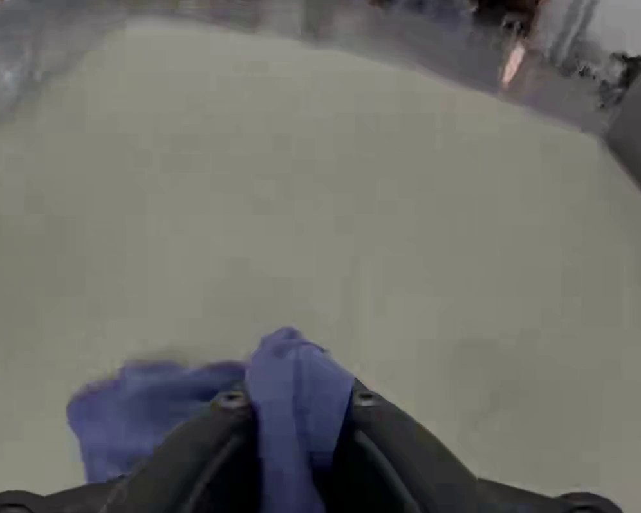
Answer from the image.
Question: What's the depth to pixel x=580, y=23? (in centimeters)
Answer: About 422.5 cm.

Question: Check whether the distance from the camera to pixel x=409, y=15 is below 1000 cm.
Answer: Yes.

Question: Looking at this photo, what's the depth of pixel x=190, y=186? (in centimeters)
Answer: About 54.3 cm.

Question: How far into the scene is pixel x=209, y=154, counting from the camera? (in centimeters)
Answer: About 60.5 cm.

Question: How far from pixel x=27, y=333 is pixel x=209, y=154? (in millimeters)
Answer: About 414 mm.

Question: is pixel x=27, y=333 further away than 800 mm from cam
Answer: No.

